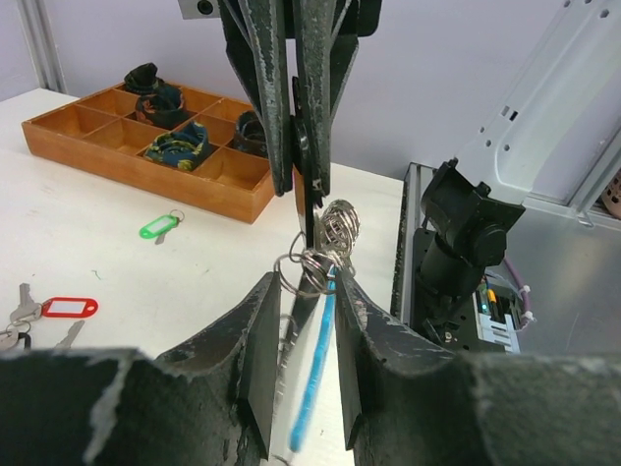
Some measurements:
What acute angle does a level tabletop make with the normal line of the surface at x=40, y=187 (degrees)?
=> 90
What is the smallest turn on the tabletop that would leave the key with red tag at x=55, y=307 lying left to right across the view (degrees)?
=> 7
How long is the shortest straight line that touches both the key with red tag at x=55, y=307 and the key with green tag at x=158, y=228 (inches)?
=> 4
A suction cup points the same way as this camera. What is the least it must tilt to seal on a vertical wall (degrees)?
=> 39
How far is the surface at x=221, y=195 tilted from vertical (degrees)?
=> 0
